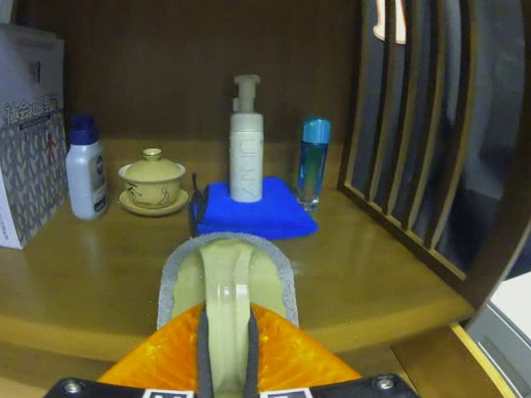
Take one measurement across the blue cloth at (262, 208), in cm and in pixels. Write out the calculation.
True size: about 11.8 cm
Edge pixels: (204, 208), (304, 208)
Size in pixels = 304 - 204 = 100 px
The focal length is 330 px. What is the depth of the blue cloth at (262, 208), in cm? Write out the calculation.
Distance from the camera = focal length * true size / size in pixels = 330 * 11.8 / 100 = 38.9 cm
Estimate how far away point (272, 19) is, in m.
0.422
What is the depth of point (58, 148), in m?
0.379
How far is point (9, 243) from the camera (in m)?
0.279
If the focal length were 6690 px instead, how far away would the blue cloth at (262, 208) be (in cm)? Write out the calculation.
Distance from the camera = focal length * true size / size in pixels = 6690 * 11.8 / 100 = 789.4 cm
